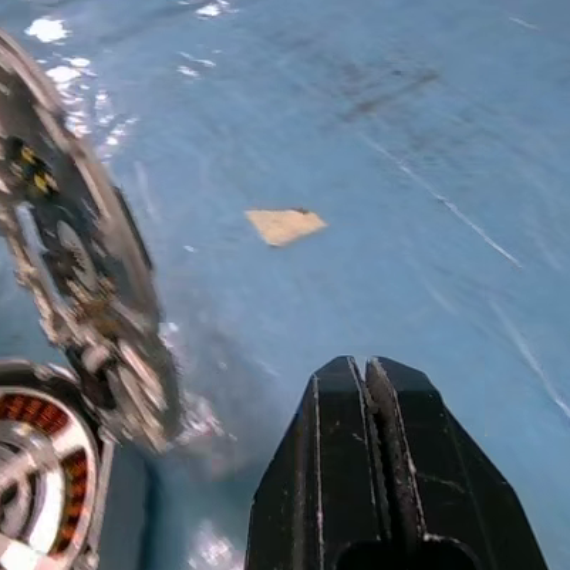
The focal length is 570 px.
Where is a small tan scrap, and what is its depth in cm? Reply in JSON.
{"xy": [285, 226], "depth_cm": 23.3}
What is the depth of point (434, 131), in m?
0.256
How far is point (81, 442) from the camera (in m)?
0.151
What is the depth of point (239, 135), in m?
0.280
